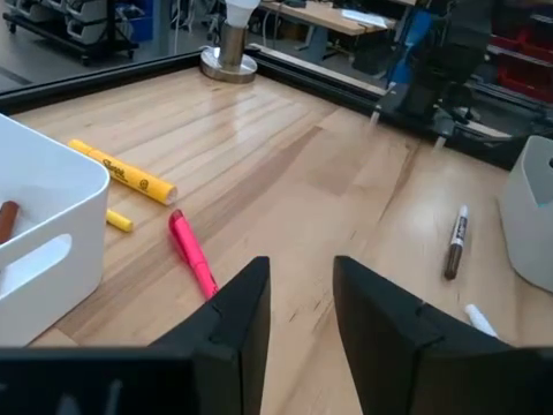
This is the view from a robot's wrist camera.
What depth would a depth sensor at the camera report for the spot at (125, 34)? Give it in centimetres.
292.6 centimeters
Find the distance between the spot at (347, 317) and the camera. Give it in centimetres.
9.0 centimeters
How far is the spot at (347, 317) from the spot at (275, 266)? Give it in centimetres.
21.0 centimeters
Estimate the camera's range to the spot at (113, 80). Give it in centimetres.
50.5 centimeters
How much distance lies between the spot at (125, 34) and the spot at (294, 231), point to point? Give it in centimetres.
317.9 centimeters
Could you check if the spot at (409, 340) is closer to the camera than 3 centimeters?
nope
